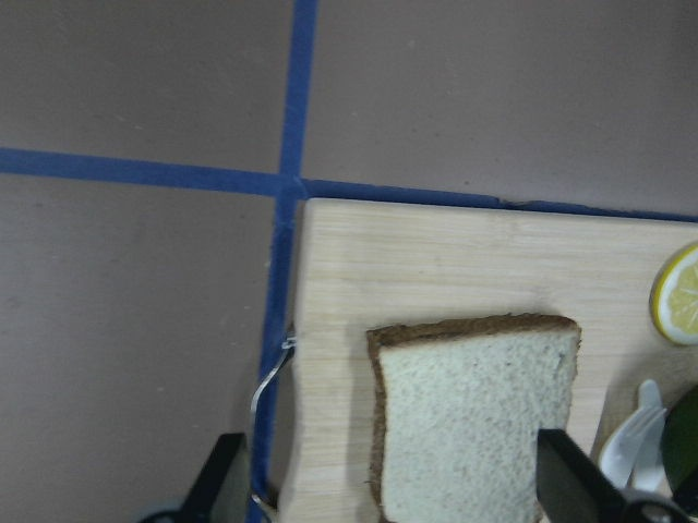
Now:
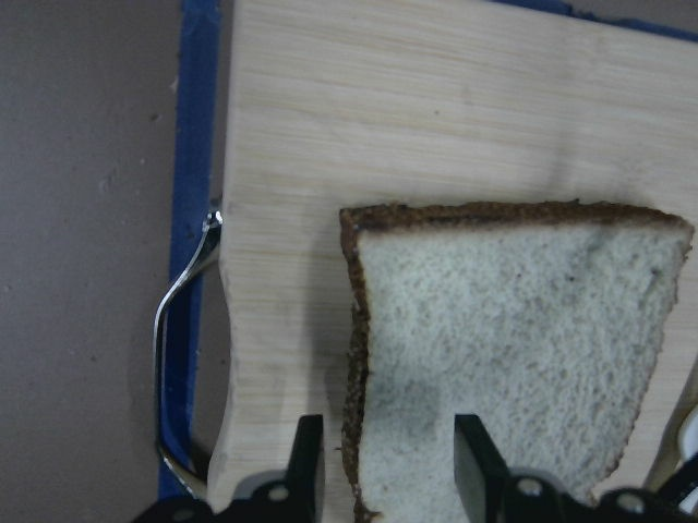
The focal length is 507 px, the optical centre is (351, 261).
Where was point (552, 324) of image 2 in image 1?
[499, 392]
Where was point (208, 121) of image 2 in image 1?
[285, 281]
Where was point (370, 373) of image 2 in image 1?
[387, 430]
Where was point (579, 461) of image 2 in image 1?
[527, 482]
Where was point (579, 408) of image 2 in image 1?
[523, 445]
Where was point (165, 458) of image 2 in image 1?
[252, 494]
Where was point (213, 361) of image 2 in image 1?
[283, 426]
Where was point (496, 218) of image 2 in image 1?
[460, 331]
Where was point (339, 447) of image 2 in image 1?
[367, 480]
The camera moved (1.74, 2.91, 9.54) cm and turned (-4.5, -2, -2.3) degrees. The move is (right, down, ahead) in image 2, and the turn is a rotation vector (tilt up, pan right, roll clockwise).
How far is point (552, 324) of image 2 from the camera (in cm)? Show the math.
Match in image 1: (499, 392)
Lens distortion: small
Without the rotation = (499, 392) rotated by (4.5, 2, 2.3) degrees = (511, 358)
Disparity in x = 511 - 552 = -41 px
Pixels from centre = 511 - 351 = 160 px
Depth = (focal length × move right - pixels from centre × move ahead) / disparity = (507 × 1.74 - 160 × 9.54) / (-41) = (882.18 - 1526.4) / (-41) = -644.22 / (-41) = 15.7 cm
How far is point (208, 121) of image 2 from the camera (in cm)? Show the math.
Match in image 1: (285, 281)
Lens distortion: small
Without the rotation = (285, 281) rotated by (4.5, 2, 2.3) degrees = (303, 239)
Disparity in y = 239 - 121 = 118 px
Pixels from centre = 239 - 261 = -22 px
Depth = (focal length × move down - pixels from centre × move ahead) / disparity = (507 × 2.91 - (-22) × 9.54) / 118 = (1475.37 - (-209.88)) / 118 = 1685.25 / 118 = 14.3 cm
